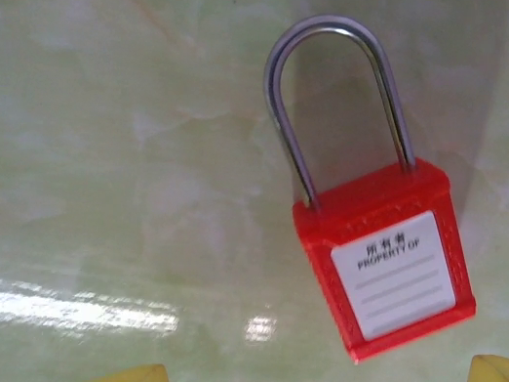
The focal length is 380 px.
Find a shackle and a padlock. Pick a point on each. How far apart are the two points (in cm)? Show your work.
Shackle: pixel (318, 24), depth ~ 8.6 cm
Padlock: pixel (378, 234), depth ~ 9.3 cm
Difference in the image plane ~ 5.0 cm
Depth difference = 9.3 - 8.6 = 0.7 cm
Distance = sqrt(difference in the image plane**2 + depth difference**2) = sqrt(5.0**2 + 0.7**2) = 5.0 cm
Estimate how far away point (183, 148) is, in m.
0.098
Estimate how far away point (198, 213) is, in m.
0.105
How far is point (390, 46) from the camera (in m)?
0.095
